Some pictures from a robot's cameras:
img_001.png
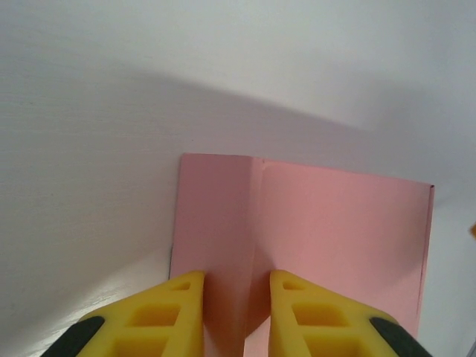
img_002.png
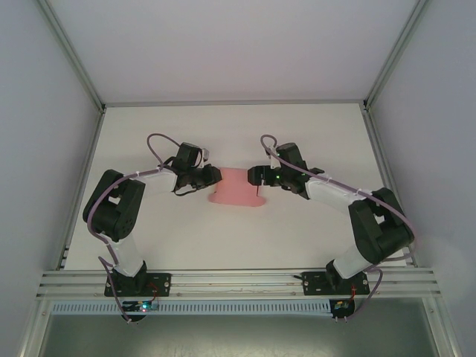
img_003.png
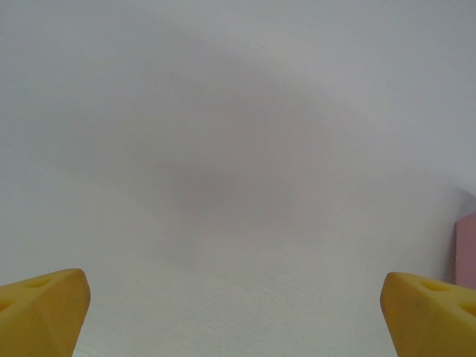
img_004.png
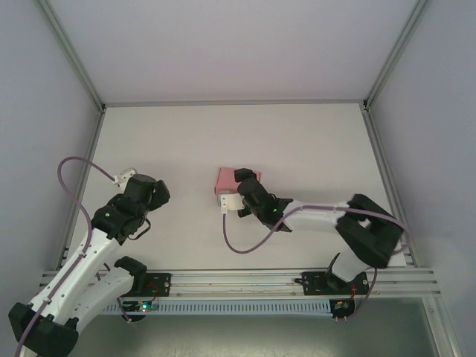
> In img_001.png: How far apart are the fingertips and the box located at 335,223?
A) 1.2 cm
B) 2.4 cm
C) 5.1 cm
C)
